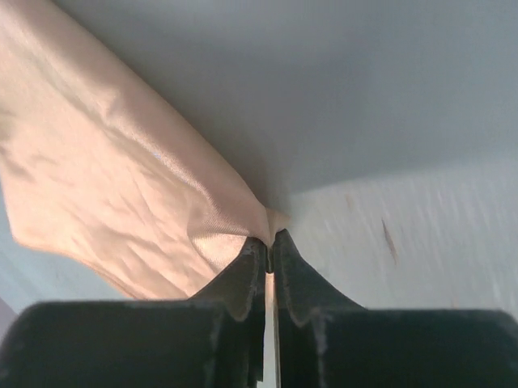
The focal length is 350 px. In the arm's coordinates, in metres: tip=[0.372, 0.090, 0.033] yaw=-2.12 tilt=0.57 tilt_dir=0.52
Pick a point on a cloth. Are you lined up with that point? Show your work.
Cloth: pixel (129, 200)
Where the gripper would land: (293, 205)
Offset right in the image ≈ -0.106 m
Offset up in the image ≈ -0.028 m
Image right, in the arm's axes = (cos(yaw), sin(yaw)) = (cos(-2.12), sin(-2.12)) = (-0.522, -0.853)
Image up, in the arm's axes = (-sin(yaw), cos(yaw)) = (0.853, -0.522)
Move = offset right × image right + offset up × image up = -0.106 × (-0.522, -0.853) + (-0.028) × (0.853, -0.522) = (0.031, 0.105) m
New position = tip + move = (0.372, 0.090) + (0.031, 0.105) = (0.403, 0.195) m
Length of the move = √(0.031² + 0.105²) = 0.109 m
Lined up (within 0.02 m)? 0.109 ≥ 0.02, so no
